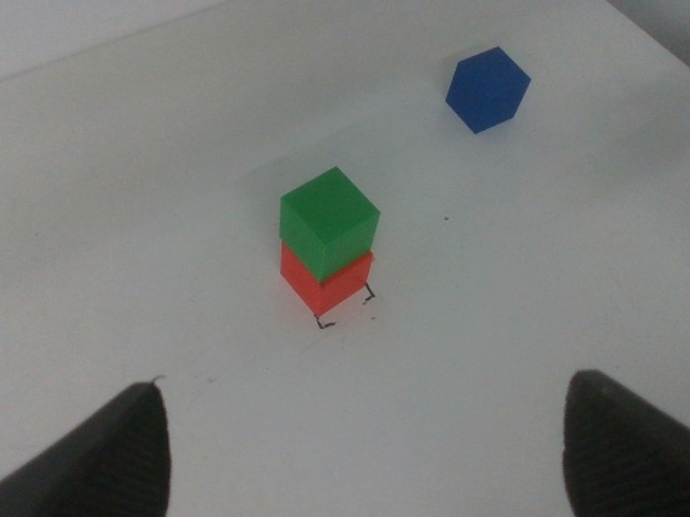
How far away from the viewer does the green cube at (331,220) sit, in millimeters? 432 millimeters
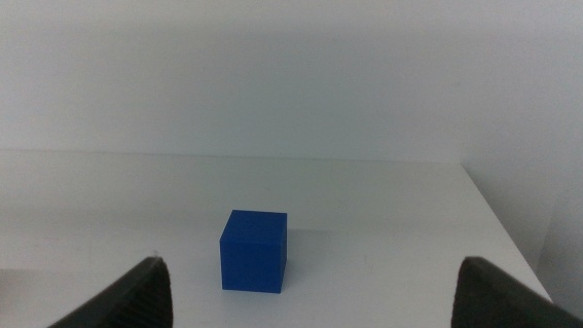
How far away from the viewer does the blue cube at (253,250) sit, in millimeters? 373 millimeters
